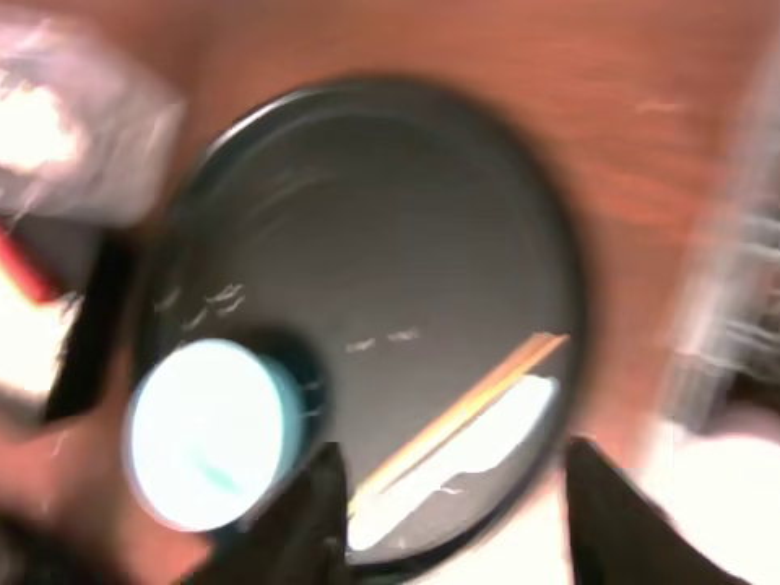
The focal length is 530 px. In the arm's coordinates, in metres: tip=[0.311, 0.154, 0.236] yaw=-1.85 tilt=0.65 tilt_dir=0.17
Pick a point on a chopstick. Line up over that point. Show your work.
Chopstick: at (540, 343)
Going straight down, the gripper lands at: (588, 403)
Error right in the picture ≈ -0.028 m
Error up in the picture ≈ 0.038 m
Picture right, in the arm's axes = (cos(yaw), sin(yaw)) = (cos(-1.85), sin(-1.85)) = (-0.276, -0.961)
Picture up, in the arm's axes = (-sin(yaw), cos(yaw)) = (0.961, -0.276)
Move = error right * picture right + error up * picture up = -0.028 * (-0.276, -0.961) + 0.038 * (0.961, -0.276) = (0.044, 0.016) m
New position = tip + move = (0.311, 0.154) + (0.044, 0.016) = (0.355, 0.170) m
Distance to move = sqrt(0.044^2 + 0.016^2) = 0.047 m
Lined up to begin with (within 0.02 m)? 0.047 >= 0.02, so no
